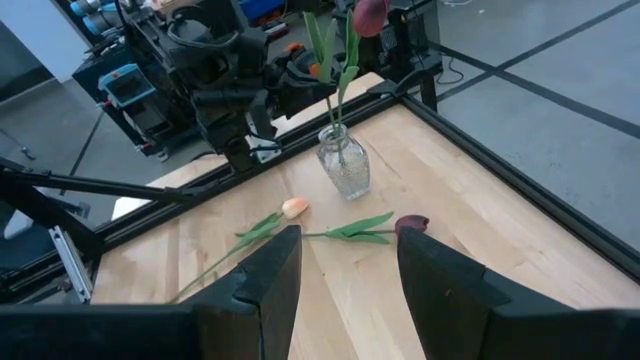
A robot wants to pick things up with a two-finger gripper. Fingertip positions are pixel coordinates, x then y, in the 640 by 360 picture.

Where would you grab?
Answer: [[263, 247], [268, 212]]

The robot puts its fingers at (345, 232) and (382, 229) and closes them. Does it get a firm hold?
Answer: No

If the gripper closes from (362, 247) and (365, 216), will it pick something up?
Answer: Yes

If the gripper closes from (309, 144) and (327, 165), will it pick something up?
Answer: No

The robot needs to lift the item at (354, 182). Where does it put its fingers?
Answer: [[314, 148], [357, 131]]

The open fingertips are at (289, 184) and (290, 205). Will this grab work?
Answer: No

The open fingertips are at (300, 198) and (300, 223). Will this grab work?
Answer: Yes

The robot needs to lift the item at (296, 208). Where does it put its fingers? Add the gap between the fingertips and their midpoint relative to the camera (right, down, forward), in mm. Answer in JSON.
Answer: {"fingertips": [[280, 216], [314, 202]], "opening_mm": 66, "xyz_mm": [-42, 49, 573]}

